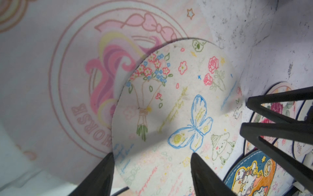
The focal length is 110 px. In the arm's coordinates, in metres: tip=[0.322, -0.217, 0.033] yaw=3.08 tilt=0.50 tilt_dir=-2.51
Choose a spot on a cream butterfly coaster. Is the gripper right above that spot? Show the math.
Cream butterfly coaster: pixel (177, 105)
Spot straight below the gripper: (149, 148)
Gap right in the image ≈ 0.032 m
Gap up in the image ≈ 0.038 m
Image right, in the arm's axes = (cos(yaw), sin(yaw)) = (cos(3.08), sin(3.08)) = (-0.998, 0.062)
Image up, in the arm's axes = (-sin(yaw), cos(yaw)) = (-0.062, -0.998)
Move = gap right × image right + gap up × image up = 0.032 × (-0.998, 0.062) + 0.038 × (-0.062, -0.998) = (-0.034, -0.036) m
New position = tip + move = (0.322, -0.217) + (-0.034, -0.036) = (0.288, -0.253) m
Length of the move = √((-0.034)² + (-0.036)²) = 0.050 m
Lined up (within 0.02 m)? 0.050 ≥ 0.02, so no
